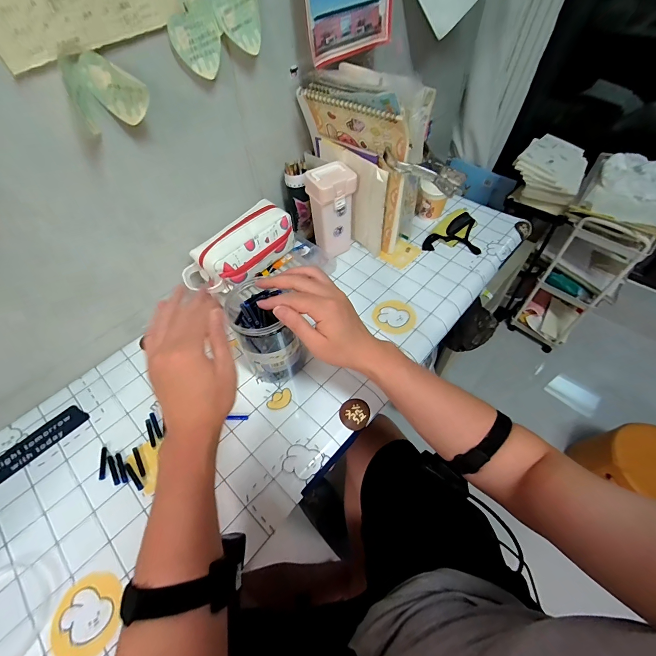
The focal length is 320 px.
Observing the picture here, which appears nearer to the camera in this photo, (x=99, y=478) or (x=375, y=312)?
(x=99, y=478)

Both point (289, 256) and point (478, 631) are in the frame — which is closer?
point (478, 631)

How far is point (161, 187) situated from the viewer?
0.500 m

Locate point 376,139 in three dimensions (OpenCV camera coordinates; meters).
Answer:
(0.082, -0.319, 0.543)

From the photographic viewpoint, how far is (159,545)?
0.883 feet

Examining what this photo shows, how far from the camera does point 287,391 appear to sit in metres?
0.526

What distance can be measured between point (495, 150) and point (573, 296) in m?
0.668

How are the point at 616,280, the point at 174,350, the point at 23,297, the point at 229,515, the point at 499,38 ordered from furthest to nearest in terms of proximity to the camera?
the point at 616,280 > the point at 499,38 > the point at 23,297 > the point at 229,515 > the point at 174,350

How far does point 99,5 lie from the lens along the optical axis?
0.343 meters

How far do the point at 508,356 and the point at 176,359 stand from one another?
1751 mm

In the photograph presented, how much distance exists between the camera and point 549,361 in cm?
161.3

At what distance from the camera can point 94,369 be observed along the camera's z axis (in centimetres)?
56.2

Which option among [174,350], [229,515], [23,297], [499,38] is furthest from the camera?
[499,38]

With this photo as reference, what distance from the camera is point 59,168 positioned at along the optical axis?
0.394 meters

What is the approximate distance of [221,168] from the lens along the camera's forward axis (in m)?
0.557

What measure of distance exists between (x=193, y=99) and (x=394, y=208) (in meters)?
0.372

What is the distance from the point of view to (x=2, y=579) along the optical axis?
39.3 cm

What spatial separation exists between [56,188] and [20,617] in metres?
0.511

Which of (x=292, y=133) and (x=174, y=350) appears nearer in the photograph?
(x=174, y=350)

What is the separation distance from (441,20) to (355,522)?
1.091m

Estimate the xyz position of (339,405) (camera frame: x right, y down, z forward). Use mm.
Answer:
(18, 123, 507)

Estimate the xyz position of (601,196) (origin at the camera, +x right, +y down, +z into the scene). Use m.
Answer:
(0.931, -0.449, 1.092)

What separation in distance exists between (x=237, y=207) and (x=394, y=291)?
347 millimetres
